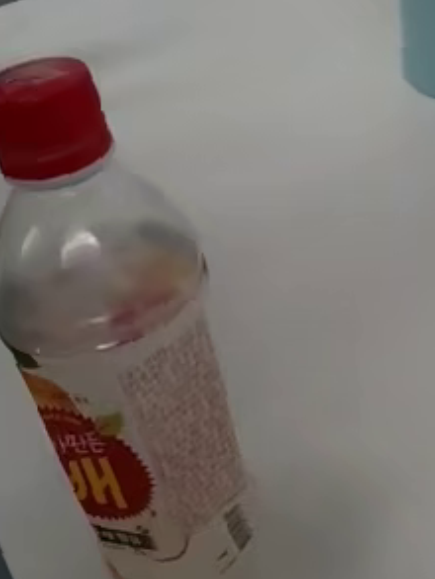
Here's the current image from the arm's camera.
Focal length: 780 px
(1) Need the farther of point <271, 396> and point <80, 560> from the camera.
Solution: Point <271, 396> is more distant.
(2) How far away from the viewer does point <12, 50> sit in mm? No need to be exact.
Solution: Approximately 891 millimetres.
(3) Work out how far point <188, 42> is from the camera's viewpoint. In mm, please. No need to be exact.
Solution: 818 millimetres from the camera.
